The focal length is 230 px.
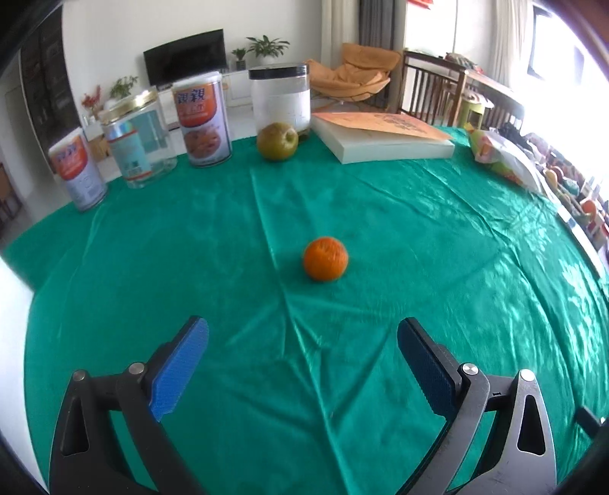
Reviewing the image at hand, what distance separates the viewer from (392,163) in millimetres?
280

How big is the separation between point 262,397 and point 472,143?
47.0 centimetres

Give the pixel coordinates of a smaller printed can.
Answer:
(77, 171)

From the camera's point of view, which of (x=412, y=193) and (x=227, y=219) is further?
(x=412, y=193)

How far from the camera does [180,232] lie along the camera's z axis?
20.4 cm

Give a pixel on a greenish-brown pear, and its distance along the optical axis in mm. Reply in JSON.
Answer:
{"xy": [277, 140], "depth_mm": 253}

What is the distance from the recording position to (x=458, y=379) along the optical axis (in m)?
0.06

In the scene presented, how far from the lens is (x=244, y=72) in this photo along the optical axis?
1.82 m

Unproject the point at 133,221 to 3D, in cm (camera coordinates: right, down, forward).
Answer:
(-19.4, -3.5, 21.8)

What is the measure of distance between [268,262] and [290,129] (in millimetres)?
173

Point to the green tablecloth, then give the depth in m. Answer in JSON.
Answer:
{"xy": [380, 236], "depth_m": 0.197}

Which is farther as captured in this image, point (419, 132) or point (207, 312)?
point (419, 132)

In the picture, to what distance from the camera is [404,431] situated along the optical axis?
0.10m

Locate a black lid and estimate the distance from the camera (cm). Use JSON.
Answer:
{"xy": [279, 73], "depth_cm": 23.6}

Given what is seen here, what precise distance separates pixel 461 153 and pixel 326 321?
396mm

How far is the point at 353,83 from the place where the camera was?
130.9 cm

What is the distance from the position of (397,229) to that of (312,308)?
111 mm

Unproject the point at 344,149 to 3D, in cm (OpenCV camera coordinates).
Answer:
(5.2, -12.4, 26.2)

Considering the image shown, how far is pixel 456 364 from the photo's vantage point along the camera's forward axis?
2.65 inches

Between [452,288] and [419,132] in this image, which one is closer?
[452,288]

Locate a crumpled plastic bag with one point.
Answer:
(502, 155)

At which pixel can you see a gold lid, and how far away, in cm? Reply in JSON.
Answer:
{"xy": [129, 106], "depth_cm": 19.1}

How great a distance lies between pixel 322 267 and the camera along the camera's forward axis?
15.9 centimetres
